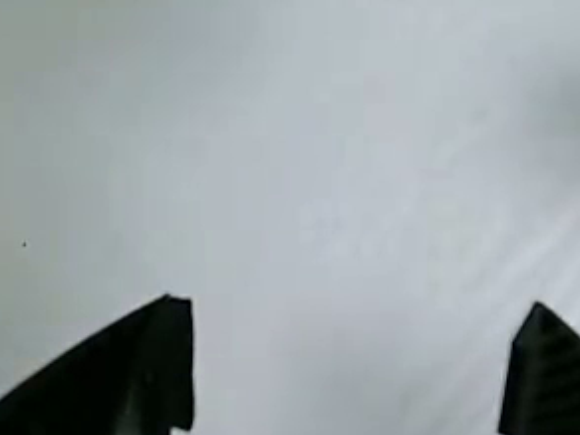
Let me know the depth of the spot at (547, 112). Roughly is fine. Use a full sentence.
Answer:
The photo places the spot at (547, 112) at a depth of 10 inches.
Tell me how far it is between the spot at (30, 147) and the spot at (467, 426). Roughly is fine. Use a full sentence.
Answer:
Measured in 3D, the distance from the spot at (30, 147) to the spot at (467, 426) is 6 inches.
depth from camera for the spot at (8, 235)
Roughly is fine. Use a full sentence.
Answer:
From the viewpoint of this photo, the spot at (8, 235) is 10 inches away.
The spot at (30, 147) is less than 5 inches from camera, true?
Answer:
No
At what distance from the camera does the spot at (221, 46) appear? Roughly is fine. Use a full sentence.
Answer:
Looking through the camera, the spot at (221, 46) is about 10 inches away.
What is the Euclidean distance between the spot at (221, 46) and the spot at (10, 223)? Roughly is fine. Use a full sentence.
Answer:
The distance separating the spot at (221, 46) and the spot at (10, 223) is roughly 3 inches.
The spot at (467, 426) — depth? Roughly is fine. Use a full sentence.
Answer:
The z-distance from the camera to the spot at (467, 426) is 10 inches.
